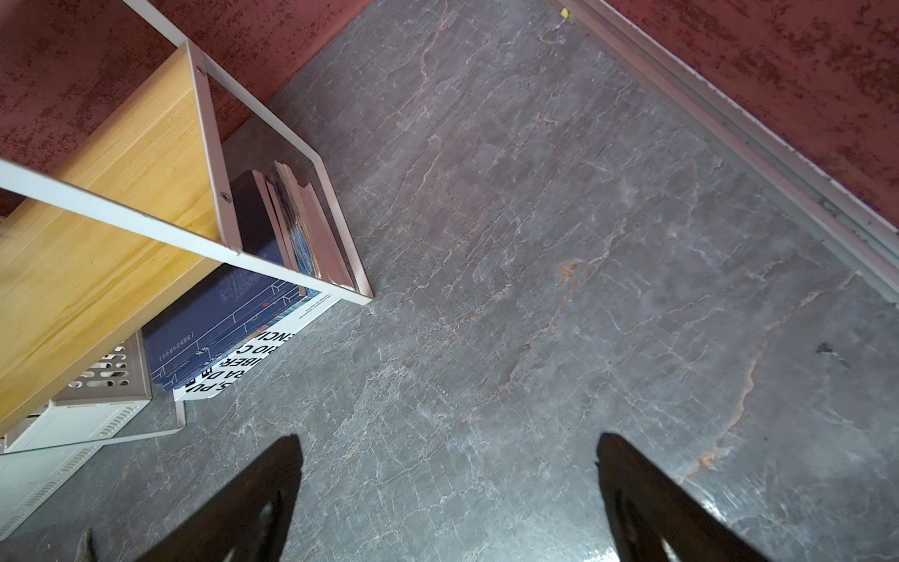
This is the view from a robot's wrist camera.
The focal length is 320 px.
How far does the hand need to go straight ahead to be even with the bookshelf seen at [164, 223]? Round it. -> 8 cm
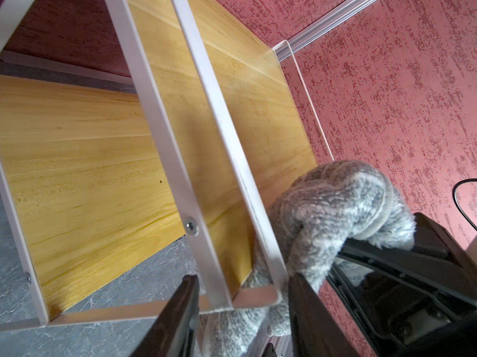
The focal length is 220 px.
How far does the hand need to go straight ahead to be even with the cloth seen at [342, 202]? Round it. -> 2 cm
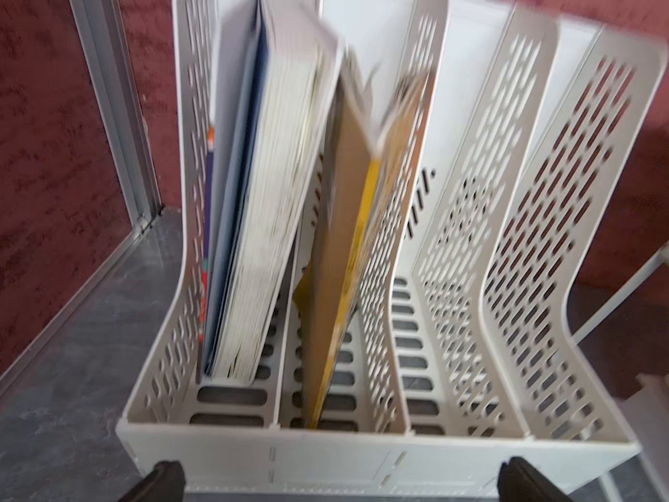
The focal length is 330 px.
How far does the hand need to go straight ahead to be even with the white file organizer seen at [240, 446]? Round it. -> 7 cm
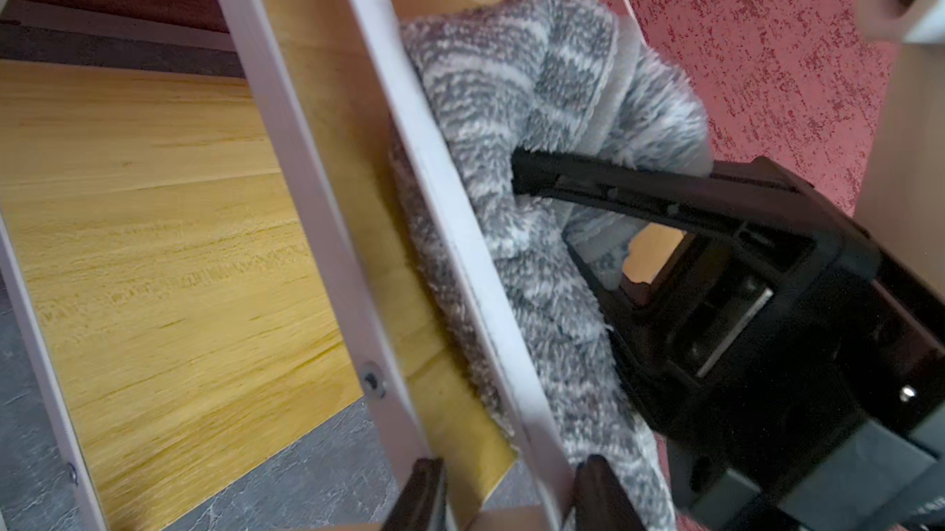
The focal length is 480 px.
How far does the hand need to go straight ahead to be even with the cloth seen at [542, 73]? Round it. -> 5 cm
